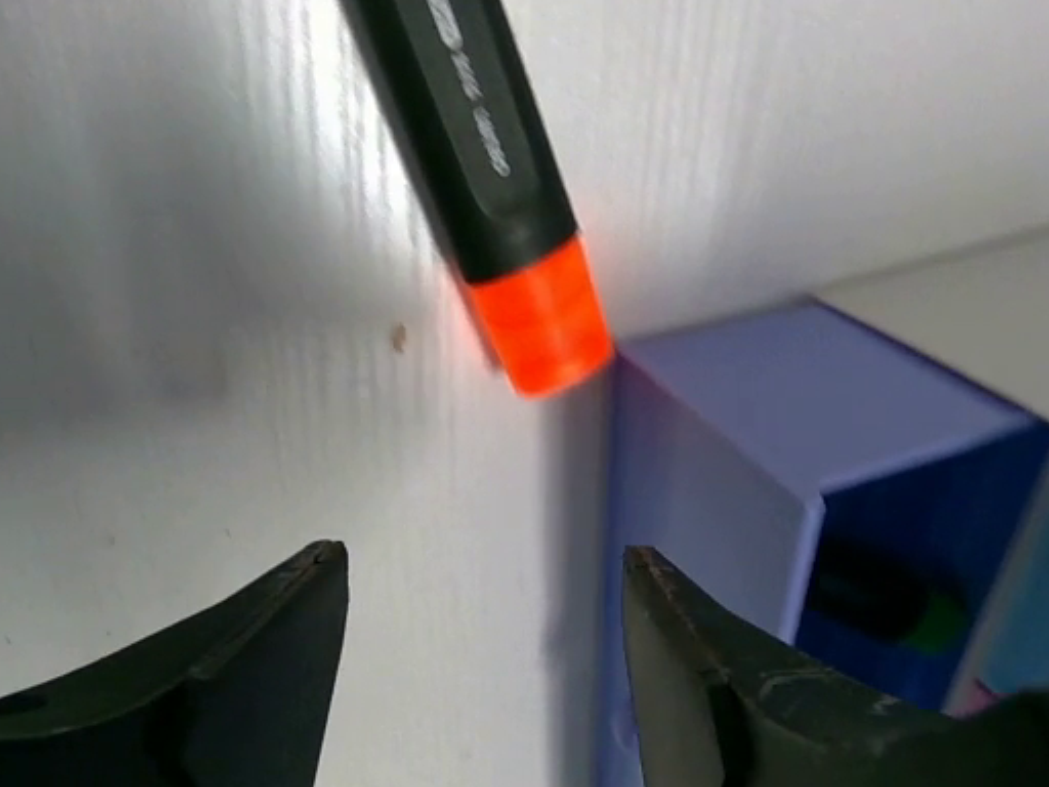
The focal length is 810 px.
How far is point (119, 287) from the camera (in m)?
0.155
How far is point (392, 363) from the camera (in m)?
0.186
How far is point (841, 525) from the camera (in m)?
0.280
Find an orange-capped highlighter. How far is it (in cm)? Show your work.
Location: (464, 109)
Opposite edges: (424, 190), (548, 145)
Span in pixels = sqrt((548 - 424)^2 + (190 - 145)^2) = 132 px
Physical span ≈ 2.6 cm
Distance = focal length * physical span / span in pixels = 810 * 2.6 / 132 = 16.0 cm
